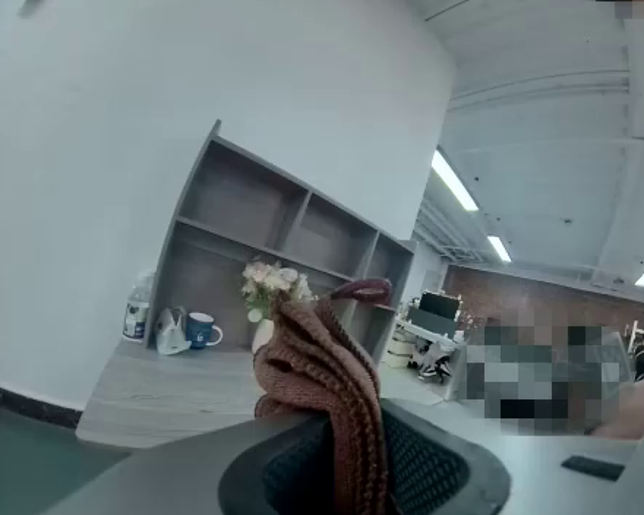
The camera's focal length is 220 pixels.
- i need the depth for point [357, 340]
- 102.5 centimetres
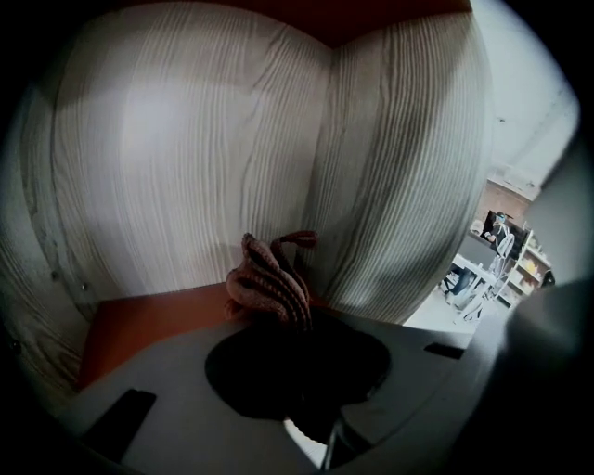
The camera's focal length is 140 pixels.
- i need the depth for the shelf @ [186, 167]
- 8.1 centimetres
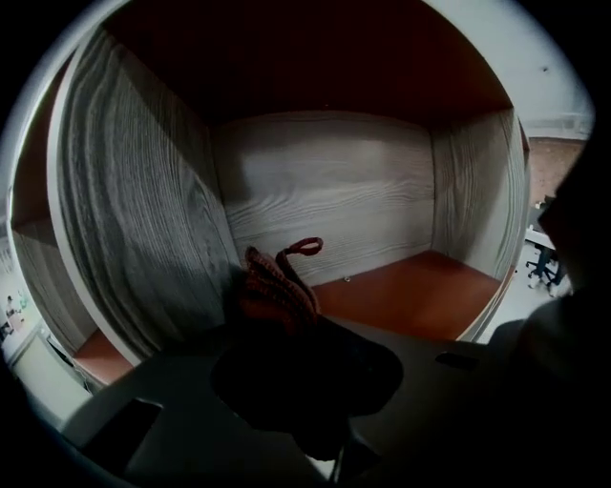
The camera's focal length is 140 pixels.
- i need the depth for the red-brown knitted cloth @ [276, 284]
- 9.5 centimetres
